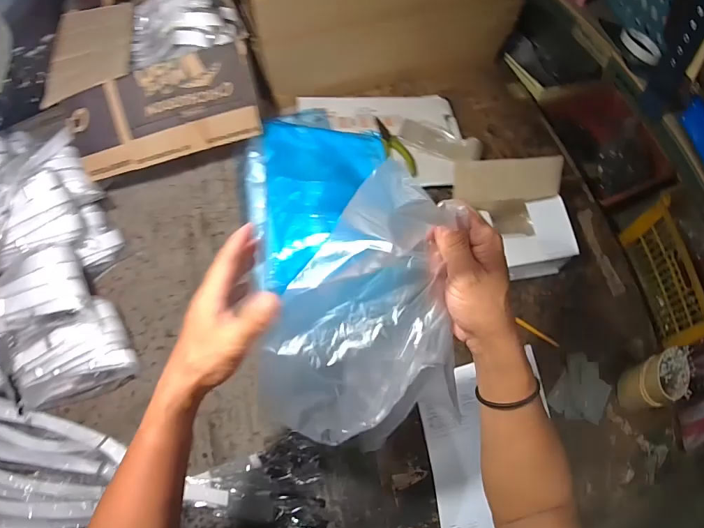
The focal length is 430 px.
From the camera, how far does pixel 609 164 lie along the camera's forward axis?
0.981 metres

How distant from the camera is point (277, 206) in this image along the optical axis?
0.698 metres

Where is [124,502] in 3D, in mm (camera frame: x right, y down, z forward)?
(-178, 205, 282)

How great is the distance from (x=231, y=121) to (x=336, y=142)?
0.200 meters

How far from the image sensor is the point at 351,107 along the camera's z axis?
2.804 feet

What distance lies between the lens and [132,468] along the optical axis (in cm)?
29.5

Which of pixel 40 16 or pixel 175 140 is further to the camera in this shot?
pixel 40 16

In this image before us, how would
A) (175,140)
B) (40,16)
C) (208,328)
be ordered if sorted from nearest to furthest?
(208,328), (175,140), (40,16)

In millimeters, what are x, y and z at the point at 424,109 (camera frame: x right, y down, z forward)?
(165, -321, 864)

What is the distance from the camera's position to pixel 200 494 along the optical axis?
21.84 inches

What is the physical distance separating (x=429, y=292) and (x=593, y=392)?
50.7 centimetres

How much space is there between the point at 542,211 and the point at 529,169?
74 millimetres

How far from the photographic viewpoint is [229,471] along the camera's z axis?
0.572 m

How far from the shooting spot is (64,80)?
1.960 ft

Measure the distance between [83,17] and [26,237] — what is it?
505 millimetres

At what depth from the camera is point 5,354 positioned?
0.525m

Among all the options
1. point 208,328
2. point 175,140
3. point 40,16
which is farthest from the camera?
point 40,16

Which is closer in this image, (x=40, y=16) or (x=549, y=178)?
(x=549, y=178)

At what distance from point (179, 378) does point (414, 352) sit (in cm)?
19.3

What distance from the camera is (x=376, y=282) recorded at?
346mm

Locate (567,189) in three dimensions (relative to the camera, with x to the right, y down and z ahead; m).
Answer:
(0.463, -0.148, 0.815)

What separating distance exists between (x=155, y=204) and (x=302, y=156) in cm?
30.1
